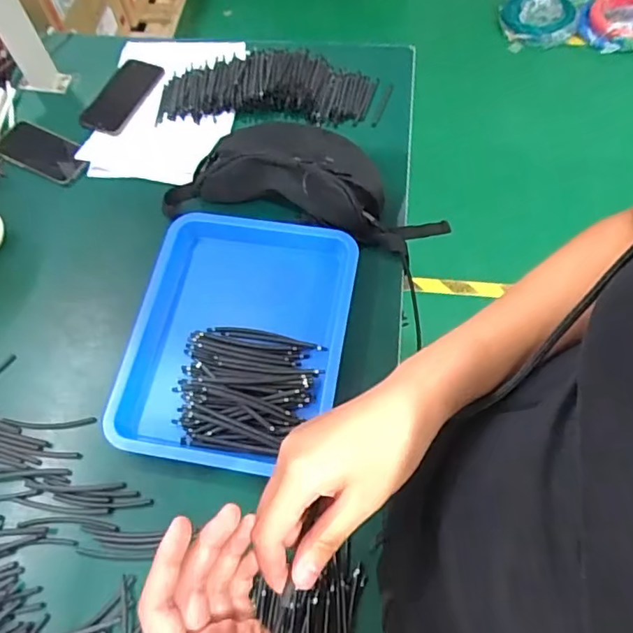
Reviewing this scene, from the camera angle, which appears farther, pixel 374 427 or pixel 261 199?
pixel 261 199

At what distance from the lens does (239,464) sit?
0.612m

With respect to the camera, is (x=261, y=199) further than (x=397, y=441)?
Yes

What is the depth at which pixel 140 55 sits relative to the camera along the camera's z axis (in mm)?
952

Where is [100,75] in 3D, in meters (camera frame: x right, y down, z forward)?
(-0.376, -0.420, 0.949)

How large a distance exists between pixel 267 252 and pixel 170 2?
1711 millimetres

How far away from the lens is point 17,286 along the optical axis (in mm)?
766

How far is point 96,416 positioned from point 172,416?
0.095 meters

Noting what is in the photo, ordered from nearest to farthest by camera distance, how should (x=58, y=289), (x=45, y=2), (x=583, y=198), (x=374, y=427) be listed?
1. (x=374, y=427)
2. (x=58, y=289)
3. (x=45, y=2)
4. (x=583, y=198)

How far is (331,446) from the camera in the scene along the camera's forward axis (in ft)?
1.044

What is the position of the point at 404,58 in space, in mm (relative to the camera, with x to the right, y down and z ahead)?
(148, -437, 924)

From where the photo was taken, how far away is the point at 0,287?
763 mm

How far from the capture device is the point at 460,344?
0.357m

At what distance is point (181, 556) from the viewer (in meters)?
0.298

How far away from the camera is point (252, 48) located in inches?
35.66

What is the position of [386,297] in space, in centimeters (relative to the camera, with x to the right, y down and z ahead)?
(10.0, -2.8, 78.8)

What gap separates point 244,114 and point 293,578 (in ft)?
2.406

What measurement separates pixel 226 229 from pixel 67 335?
258 millimetres

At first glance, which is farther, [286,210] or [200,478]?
[286,210]

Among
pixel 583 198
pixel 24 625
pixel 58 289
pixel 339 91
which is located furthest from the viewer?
pixel 583 198

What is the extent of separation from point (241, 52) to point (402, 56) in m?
0.271

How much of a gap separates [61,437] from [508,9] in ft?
6.792

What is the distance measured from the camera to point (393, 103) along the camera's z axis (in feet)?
2.918
